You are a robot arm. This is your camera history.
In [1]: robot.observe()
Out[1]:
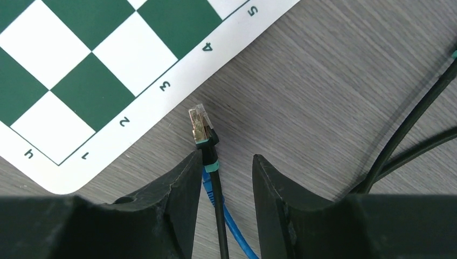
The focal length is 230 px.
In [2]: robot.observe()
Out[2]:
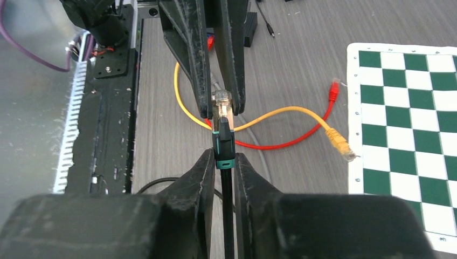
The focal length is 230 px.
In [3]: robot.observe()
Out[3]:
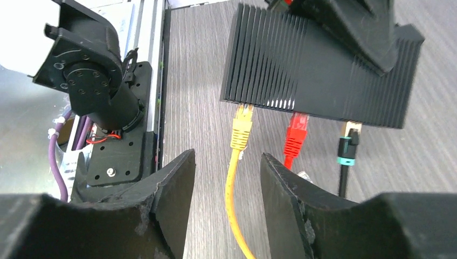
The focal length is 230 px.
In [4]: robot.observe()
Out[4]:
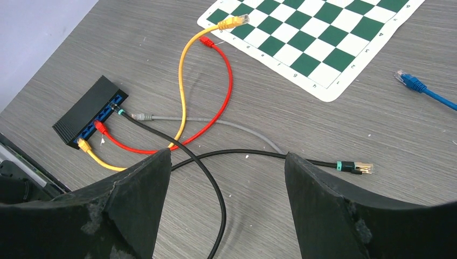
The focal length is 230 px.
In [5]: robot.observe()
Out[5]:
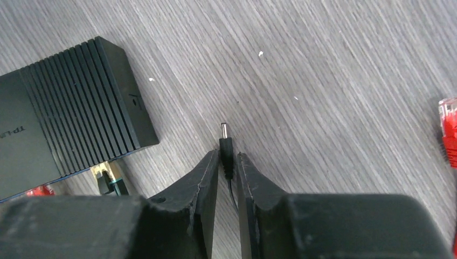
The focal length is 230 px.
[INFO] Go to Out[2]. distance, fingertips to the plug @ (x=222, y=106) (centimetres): 3.8
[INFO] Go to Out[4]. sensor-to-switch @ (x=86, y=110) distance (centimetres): 44.0
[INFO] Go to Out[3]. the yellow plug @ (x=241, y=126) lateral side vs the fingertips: right
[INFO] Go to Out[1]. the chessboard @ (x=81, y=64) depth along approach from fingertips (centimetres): 4.0
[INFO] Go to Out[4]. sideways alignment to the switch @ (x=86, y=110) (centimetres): 27.0 left
